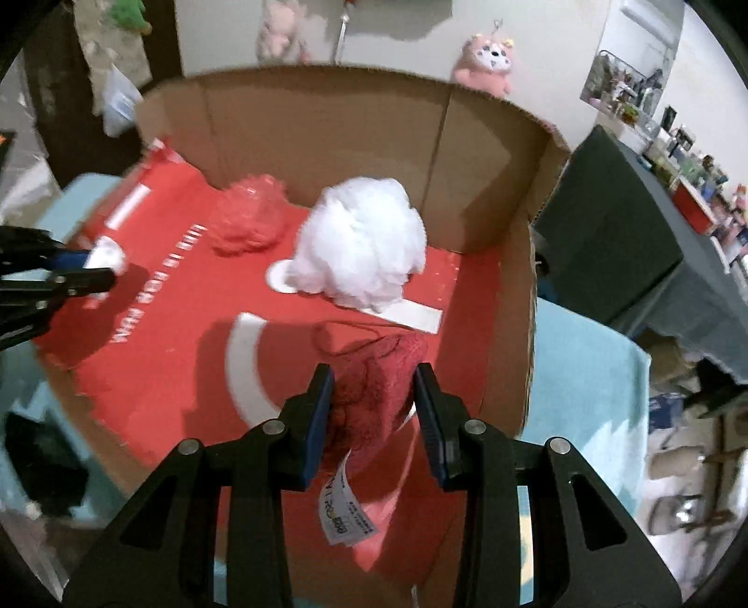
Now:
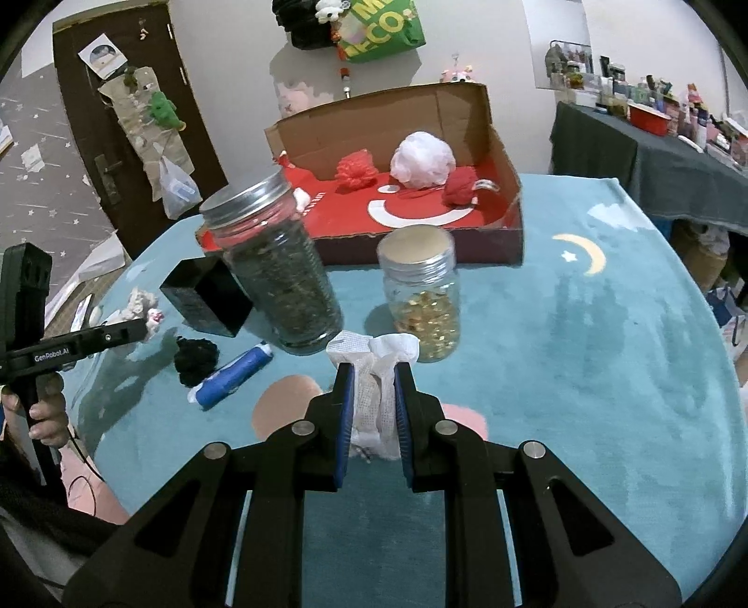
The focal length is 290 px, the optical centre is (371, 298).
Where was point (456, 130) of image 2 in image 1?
[457, 191]
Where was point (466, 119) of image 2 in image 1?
[484, 181]
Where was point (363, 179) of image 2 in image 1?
[249, 243]
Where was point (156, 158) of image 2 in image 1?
[105, 67]
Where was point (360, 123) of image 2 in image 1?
[277, 116]
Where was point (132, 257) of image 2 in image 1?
[60, 188]
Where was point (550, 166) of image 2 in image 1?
hidden
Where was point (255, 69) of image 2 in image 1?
out of view
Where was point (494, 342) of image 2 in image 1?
out of view
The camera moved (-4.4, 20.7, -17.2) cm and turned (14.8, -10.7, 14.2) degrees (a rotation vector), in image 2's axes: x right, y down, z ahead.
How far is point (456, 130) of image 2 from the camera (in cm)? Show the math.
In image 1: (457, 191)
Lens distortion: too large to triangulate
Depth by eye: about 36.8 cm
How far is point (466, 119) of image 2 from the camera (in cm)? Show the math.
In image 1: (484, 181)
Lens distortion: too large to triangulate
Depth by eye: about 35.2 cm
